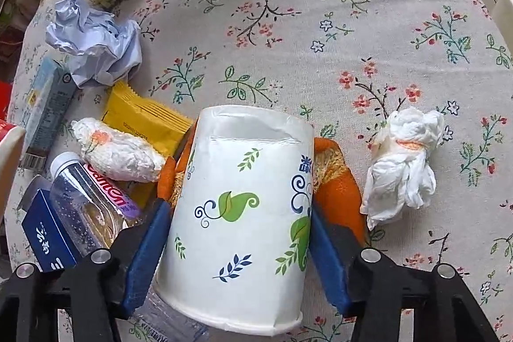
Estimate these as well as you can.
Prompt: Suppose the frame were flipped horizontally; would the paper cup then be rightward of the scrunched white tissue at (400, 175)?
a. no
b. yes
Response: b

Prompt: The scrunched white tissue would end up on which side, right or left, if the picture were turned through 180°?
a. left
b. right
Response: a

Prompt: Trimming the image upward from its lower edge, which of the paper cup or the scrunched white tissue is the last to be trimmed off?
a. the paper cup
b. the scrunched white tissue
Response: b

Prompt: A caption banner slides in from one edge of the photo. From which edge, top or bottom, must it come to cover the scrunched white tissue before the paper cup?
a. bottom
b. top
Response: b

